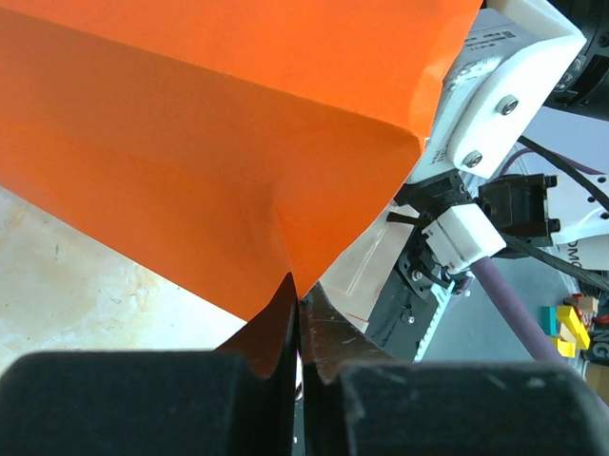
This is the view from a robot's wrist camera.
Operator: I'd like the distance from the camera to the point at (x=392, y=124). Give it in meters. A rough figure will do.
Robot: The depth is 0.09 m.
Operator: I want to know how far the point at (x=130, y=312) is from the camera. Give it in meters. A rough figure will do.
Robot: 0.30 m or so.
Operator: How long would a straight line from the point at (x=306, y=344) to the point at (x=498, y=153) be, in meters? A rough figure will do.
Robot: It comes to 0.09 m.
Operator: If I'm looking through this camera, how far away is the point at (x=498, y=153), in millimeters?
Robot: The point at (x=498, y=153) sits about 128 mm away.
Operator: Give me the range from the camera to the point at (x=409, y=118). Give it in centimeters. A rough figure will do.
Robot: 9 cm from the camera.
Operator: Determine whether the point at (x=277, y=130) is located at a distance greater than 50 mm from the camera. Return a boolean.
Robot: True
